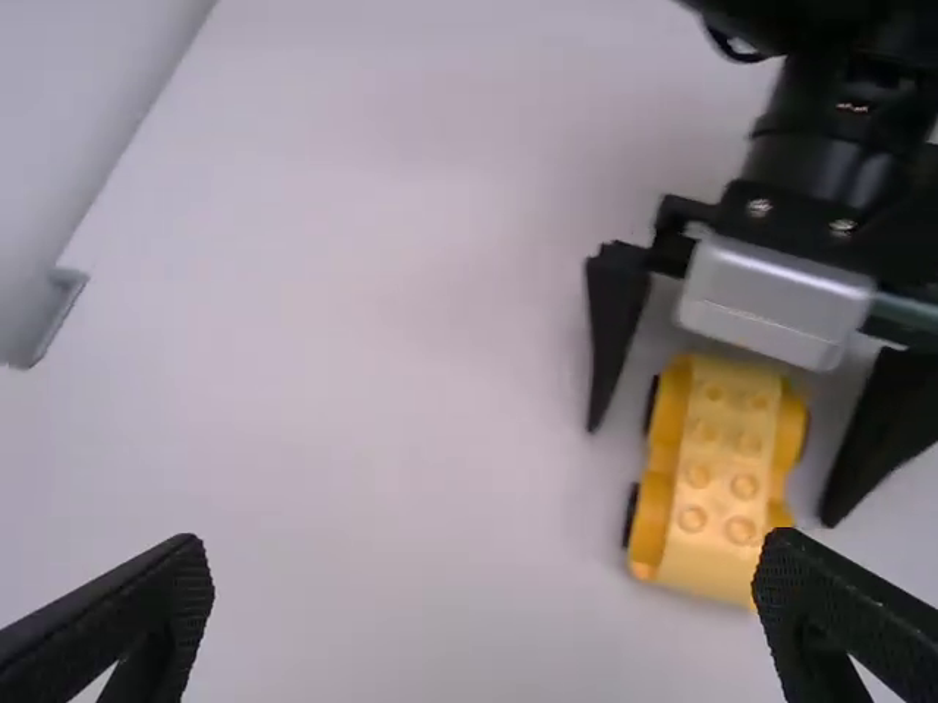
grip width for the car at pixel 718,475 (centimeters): 5.3
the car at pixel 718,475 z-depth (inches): 8.2
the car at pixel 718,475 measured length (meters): 0.091
